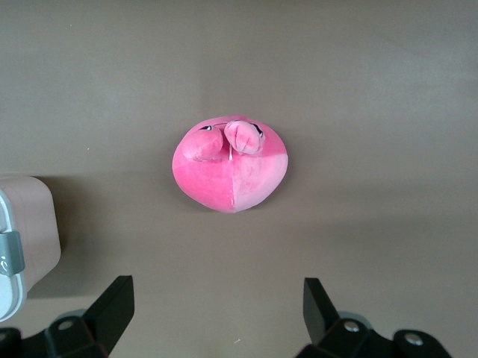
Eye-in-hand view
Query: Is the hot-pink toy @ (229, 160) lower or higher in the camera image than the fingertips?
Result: higher
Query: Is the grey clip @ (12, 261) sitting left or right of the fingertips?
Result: left
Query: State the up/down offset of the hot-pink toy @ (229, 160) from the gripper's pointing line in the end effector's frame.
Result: 5.9 cm up
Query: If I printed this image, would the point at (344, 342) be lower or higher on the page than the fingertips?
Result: lower
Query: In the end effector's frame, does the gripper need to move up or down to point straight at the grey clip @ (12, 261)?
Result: down
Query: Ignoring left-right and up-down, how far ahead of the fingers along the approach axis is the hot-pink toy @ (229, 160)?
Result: 24.4 cm
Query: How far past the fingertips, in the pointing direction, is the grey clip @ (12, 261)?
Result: 24.9 cm
